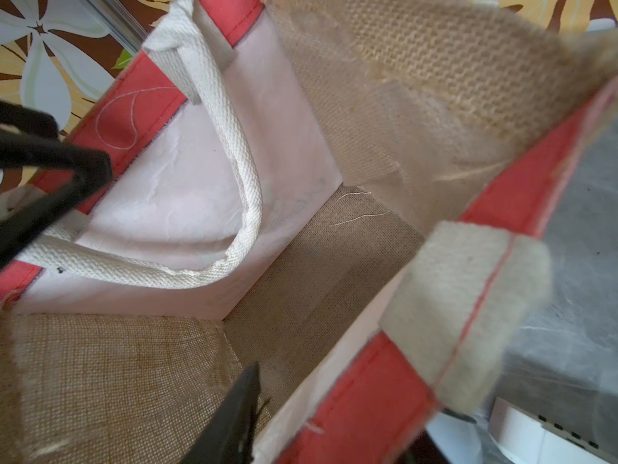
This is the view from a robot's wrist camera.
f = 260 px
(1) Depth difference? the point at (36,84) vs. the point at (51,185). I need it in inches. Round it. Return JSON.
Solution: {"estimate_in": 10}
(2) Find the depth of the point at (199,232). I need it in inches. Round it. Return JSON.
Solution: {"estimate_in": 9}
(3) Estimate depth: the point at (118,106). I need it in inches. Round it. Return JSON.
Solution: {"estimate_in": 5}
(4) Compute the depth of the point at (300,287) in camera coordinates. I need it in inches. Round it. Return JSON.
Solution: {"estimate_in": 12}
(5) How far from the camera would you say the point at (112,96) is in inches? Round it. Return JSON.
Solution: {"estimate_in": 5}
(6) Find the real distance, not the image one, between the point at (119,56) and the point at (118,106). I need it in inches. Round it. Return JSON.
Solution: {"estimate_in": 20}
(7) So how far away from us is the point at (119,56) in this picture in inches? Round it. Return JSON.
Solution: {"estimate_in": 19}
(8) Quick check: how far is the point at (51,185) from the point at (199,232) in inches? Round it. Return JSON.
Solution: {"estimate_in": 4}
